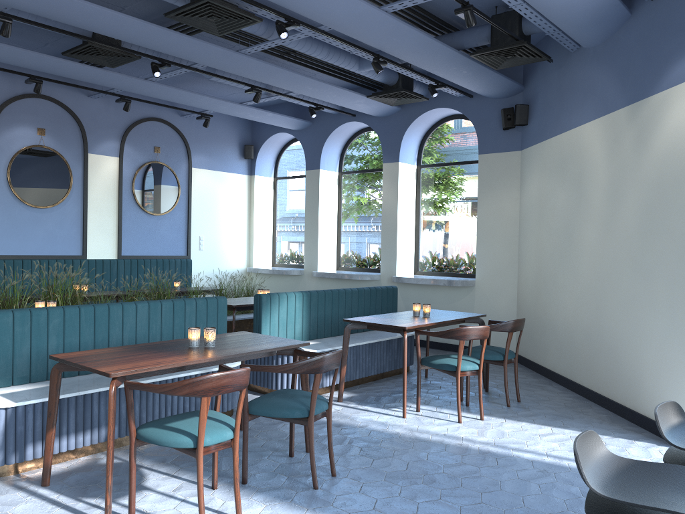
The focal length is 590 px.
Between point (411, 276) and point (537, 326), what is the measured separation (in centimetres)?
227

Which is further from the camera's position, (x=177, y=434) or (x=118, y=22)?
(x=118, y=22)

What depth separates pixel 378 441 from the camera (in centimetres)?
432

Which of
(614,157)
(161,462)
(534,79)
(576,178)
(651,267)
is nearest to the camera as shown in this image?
(161,462)

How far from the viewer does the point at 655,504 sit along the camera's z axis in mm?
1551

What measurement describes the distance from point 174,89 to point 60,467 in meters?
5.49

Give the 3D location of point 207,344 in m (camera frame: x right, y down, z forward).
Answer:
(-0.85, 0.55, 3.76)

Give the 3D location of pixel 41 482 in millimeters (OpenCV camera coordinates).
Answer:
(-1724, 1294, 3401)

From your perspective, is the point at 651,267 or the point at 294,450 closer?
the point at 294,450

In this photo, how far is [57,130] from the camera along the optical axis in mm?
8236

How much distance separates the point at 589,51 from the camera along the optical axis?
5832 millimetres

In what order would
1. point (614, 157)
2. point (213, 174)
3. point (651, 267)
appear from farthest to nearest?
point (213, 174) > point (614, 157) > point (651, 267)

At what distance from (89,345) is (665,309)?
432 cm

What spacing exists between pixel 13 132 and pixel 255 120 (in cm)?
340

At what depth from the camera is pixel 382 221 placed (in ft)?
29.4

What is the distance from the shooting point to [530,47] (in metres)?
5.76

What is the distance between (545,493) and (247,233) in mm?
8202

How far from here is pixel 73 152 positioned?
8.41 meters

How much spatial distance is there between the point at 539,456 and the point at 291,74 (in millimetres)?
5006

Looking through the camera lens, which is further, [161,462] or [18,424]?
[161,462]

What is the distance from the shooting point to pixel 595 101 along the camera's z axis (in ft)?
18.7

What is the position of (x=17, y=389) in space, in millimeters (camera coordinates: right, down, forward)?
(-2085, 851, 3801)

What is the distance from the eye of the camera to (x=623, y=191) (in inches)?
203
